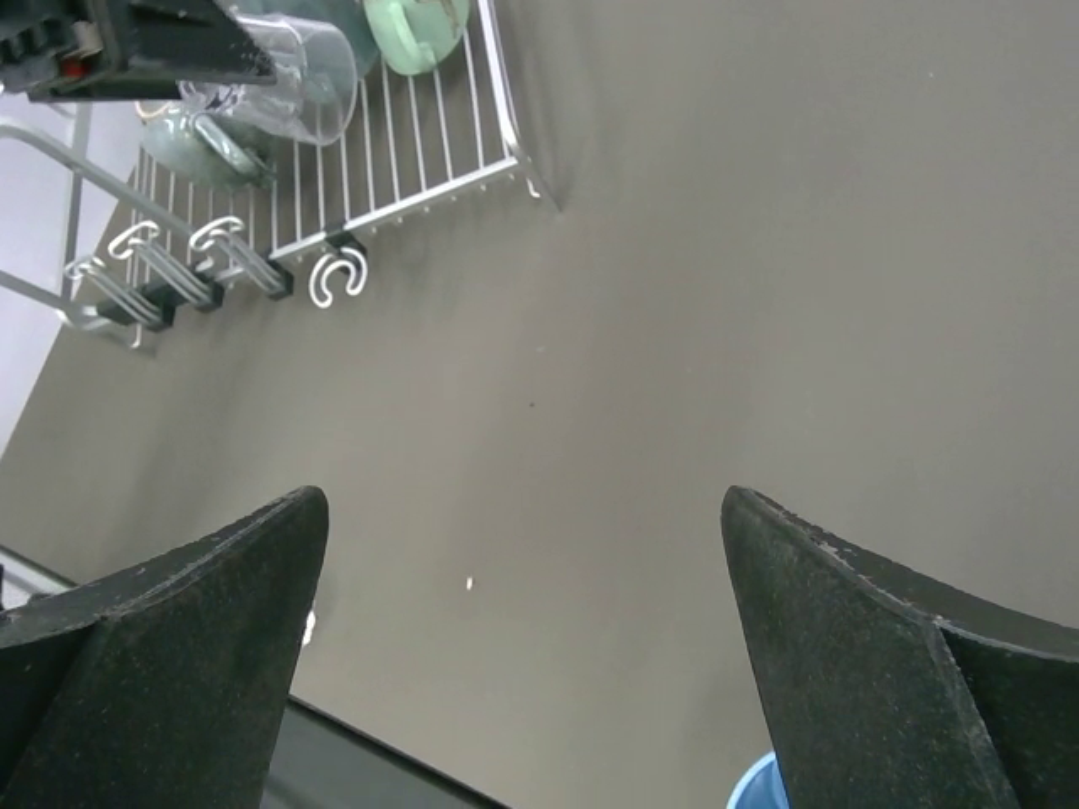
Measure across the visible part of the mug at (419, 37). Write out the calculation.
True size ≈ 6.8 cm
Opposite edges: (375, 37), (461, 37)
Apparent size = 461 - 375 = 86 px
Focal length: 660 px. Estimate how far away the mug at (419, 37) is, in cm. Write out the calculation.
Distance = focal length · true size / apparent size = 660 · 6.8 / 86 = 52.2 cm
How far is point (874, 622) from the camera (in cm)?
8.3
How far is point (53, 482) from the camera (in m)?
0.626
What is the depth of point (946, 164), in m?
0.424
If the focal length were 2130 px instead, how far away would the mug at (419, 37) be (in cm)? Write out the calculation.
Distance = focal length · true size / apparent size = 2130 · 6.8 / 86 = 168.4 cm
